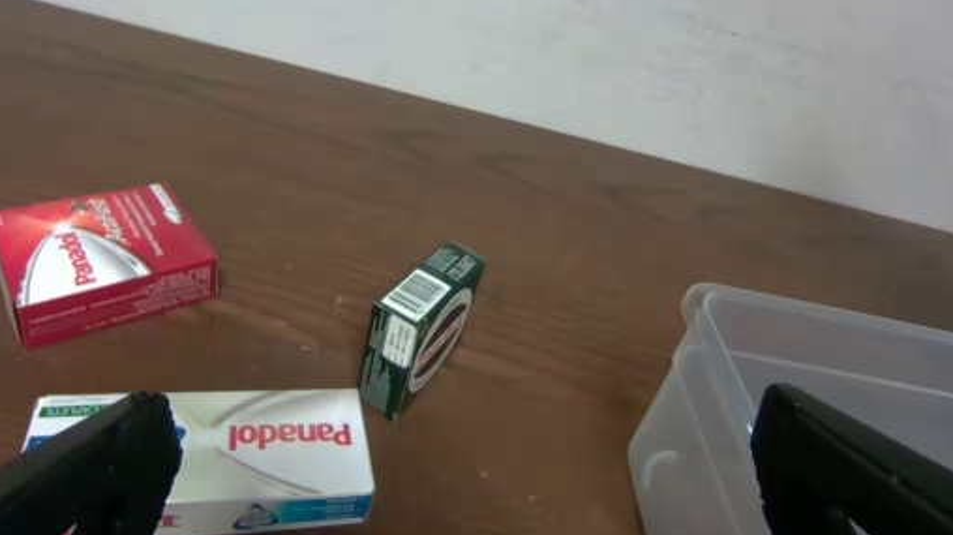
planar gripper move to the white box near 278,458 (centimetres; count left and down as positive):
(6.5, 11.5)
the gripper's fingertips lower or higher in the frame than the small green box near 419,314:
lower
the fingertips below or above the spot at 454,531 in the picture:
above
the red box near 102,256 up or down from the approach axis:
down
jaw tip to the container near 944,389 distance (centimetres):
30.3
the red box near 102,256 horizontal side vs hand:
left
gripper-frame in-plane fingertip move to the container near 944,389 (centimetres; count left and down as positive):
(-23.2, 13.0)
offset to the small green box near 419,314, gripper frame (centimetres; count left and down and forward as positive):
(1.3, 8.5, 14.3)
